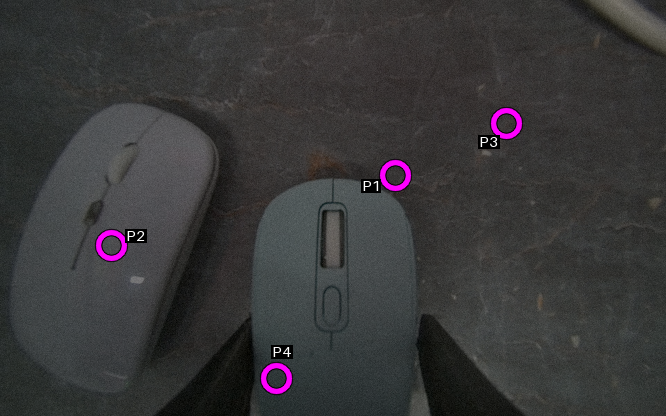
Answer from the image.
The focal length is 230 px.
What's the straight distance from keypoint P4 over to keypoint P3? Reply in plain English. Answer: From keypoint P4 to keypoint P3 it is 5.1 inches.
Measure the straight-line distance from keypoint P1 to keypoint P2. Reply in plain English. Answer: Keypoint P1 and keypoint P2 sit about 4.4 inches from each other.
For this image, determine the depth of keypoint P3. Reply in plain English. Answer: Keypoint P3 is at a depth of 4.1 inches.
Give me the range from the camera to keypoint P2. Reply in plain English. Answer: Looking through the camera, keypoint P2 is about 3.3 inches away.
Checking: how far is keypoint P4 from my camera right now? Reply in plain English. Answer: Relative to the camera, keypoint P4 sits at a depth of 2.8 inches.
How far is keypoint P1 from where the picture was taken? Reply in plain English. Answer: The depth at keypoint P1 is 4.1 inches.
